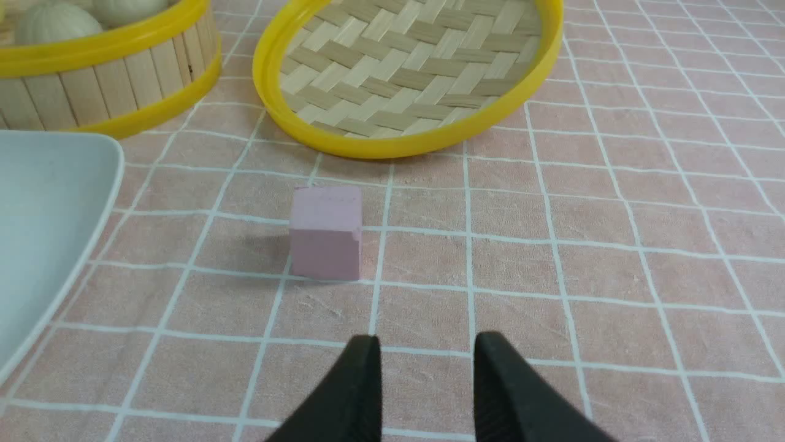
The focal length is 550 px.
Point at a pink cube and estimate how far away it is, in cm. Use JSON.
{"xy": [325, 221], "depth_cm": 27.1}
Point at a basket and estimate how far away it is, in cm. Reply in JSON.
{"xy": [105, 83], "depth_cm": 34.8}
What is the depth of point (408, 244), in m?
0.311
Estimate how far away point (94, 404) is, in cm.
23.0
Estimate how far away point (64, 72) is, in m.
0.330
